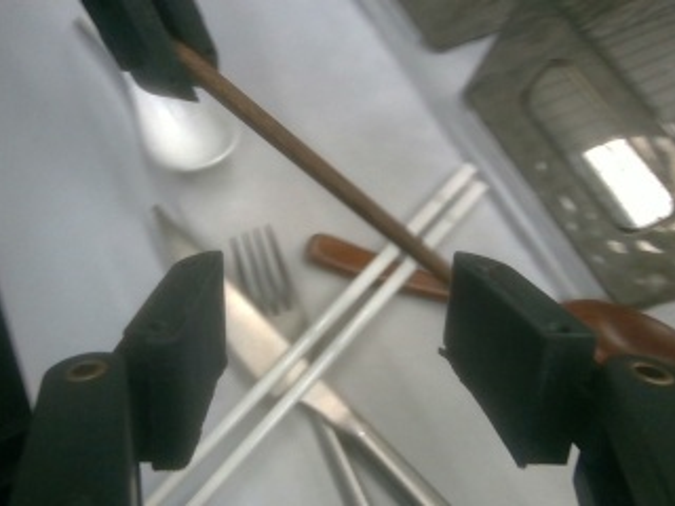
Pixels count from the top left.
deeper object, the point at (45, 450) vs the point at (486, 323):
the point at (486, 323)
depth reading for the point at (81, 351):
7 in
depth order the point at (557, 388) vs the point at (654, 235) - farther:
the point at (654, 235)
the point at (332, 367) camera depth:
8 in
